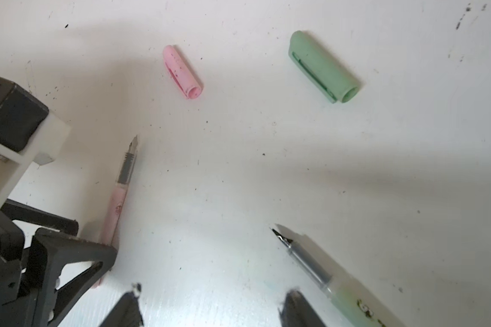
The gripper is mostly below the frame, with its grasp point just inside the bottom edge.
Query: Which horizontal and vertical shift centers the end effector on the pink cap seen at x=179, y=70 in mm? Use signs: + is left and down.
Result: (24, -31)
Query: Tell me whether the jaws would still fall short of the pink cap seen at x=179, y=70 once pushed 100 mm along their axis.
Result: Yes.
